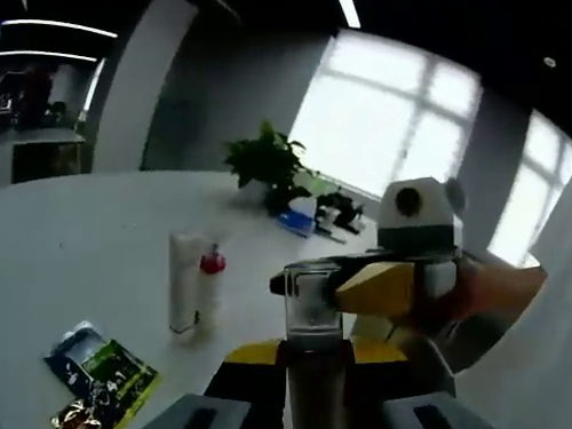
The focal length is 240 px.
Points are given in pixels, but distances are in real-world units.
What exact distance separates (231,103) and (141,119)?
1.103m

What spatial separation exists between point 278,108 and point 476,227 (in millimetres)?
2350

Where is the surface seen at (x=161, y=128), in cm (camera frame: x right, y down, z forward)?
(-177.7, -124.5, 297.2)

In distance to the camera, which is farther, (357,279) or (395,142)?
(395,142)

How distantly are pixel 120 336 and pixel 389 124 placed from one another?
95.28 inches

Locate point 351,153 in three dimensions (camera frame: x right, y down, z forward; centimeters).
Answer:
(62.7, -59.7, 224.3)

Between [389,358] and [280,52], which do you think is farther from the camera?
[280,52]

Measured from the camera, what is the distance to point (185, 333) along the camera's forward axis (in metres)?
0.293

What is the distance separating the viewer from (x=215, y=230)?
2.368 feet

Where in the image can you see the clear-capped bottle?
(312, 334)

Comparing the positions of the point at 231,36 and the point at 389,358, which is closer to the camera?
the point at 389,358

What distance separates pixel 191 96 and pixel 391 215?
10.830ft

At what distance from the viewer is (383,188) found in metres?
2.182

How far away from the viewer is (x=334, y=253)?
86.2 cm

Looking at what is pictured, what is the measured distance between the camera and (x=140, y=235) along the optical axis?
542mm

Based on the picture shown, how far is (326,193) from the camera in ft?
5.388

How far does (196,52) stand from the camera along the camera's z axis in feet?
8.879

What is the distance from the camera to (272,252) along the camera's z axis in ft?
2.334
